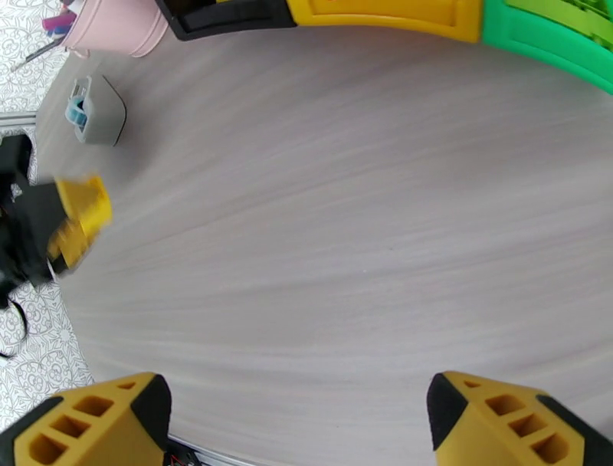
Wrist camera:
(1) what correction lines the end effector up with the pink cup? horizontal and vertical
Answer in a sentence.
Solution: Relative to where the gripper currently aims, the pink cup lies 183 millimeters left and 167 millimeters up.
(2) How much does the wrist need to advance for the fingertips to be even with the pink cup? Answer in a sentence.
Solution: Depth-wise, along the approach, the pink cup lies in front of the fingers by 238 millimeters.
